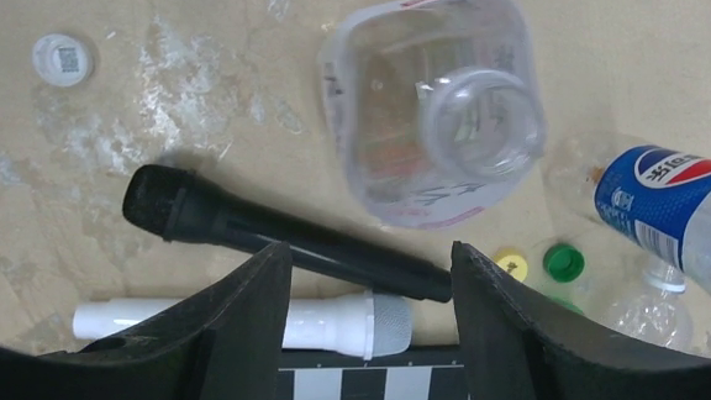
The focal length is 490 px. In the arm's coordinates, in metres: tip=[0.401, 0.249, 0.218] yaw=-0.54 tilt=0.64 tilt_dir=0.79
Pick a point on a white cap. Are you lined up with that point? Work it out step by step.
White cap: pixel (62, 59)
Going straight down, the gripper lands at: (323, 146)
Error right in the image ≈ -0.164 m
Error up in the image ≈ 0.059 m
Image right, in the arm's axes = (cos(yaw), sin(yaw)) = (cos(-0.54), sin(-0.54)) = (0.858, -0.514)
Image up, in the arm's axes = (-sin(yaw), cos(yaw)) = (0.514, 0.858)
Move = error right * image right + error up * image up = -0.164 * (0.858, -0.514) + 0.059 * (0.514, 0.858) = (-0.110, 0.135) m
Target = tip + move = (0.401, 0.249) + (-0.110, 0.135) = (0.291, 0.384) m
Length of the move = sqrt((-0.110)^2 + 0.135^2) = 0.174 m
Lined up (within 0.02 m)? 0.174 >= 0.02, so no
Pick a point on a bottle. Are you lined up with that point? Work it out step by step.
Bottle: pixel (688, 208)
Going straight down, the gripper lands at: (323, 146)
Error right in the image ≈ 0.171 m
Error up in the image ≈ -0.013 m
Image right, in the arm's axes = (cos(yaw), sin(yaw)) = (cos(-0.54), sin(-0.54)) = (0.858, -0.514)
Image up, in the arm's axes = (-sin(yaw), cos(yaw)) = (0.514, 0.858)
Move = error right * image right + error up * image up = 0.171 * (0.858, -0.514) + (-0.013) * (0.514, 0.858) = (0.140, -0.099) m
Target = tip + move = (0.401, 0.249) + (0.140, -0.099) = (0.541, 0.150) m
Length of the move = sqrt(0.140^2 + (-0.099)^2) = 0.171 m
Lined up (within 0.02 m)? 0.171 >= 0.02, so no
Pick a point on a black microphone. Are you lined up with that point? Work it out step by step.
Black microphone: pixel (172, 204)
Going straight down, the gripper lands at: (323, 146)
Error right in the image ≈ -0.095 m
Error up in the image ≈ -0.026 m
Image right, in the arm's axes = (cos(yaw), sin(yaw)) = (cos(-0.54), sin(-0.54)) = (0.858, -0.514)
Image up, in the arm's axes = (-sin(yaw), cos(yaw)) = (0.514, 0.858)
Move = error right * image right + error up * image up = -0.095 * (0.858, -0.514) + (-0.026) * (0.514, 0.858) = (-0.095, 0.027) m
Target = tip + move = (0.401, 0.249) + (-0.095, 0.027) = (0.306, 0.276) m
Length of the move = sqrt((-0.095)^2 + 0.027^2) = 0.099 m
Lined up (within 0.02 m)? 0.099 >= 0.02, so no
